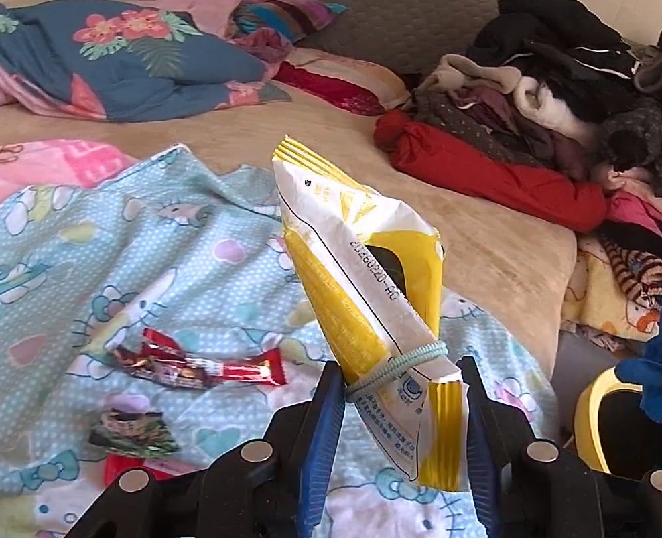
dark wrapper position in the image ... column 134, row 431
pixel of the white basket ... White basket not visible
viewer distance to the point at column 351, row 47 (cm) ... 142.6
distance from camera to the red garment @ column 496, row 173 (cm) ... 77.1
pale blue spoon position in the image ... Not in this picture
